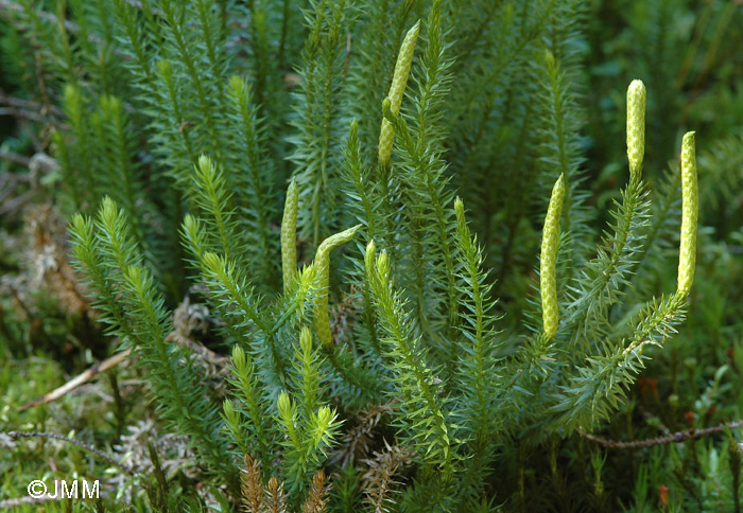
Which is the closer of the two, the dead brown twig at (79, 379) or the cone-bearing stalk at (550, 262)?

Looks like the cone-bearing stalk.

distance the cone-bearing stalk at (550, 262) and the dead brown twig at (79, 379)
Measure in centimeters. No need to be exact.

The distance is about 13cm.

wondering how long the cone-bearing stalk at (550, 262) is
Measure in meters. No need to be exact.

My estimate is 0.03m.

